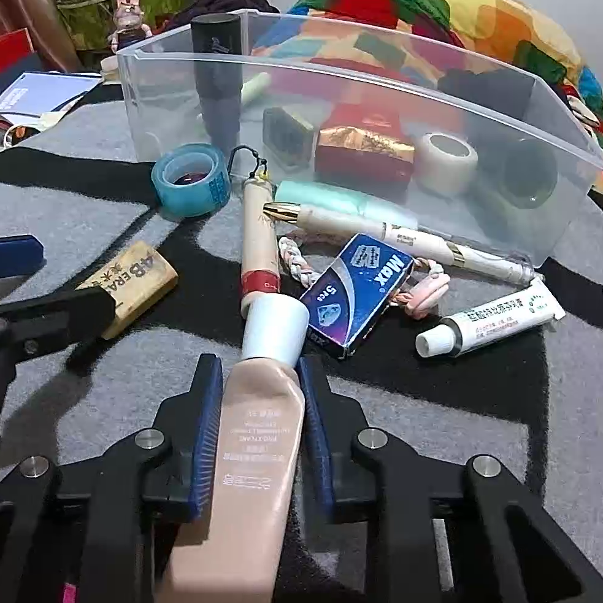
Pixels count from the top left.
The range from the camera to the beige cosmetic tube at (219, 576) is 6 centimetres.
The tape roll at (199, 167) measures 4 centimetres across.
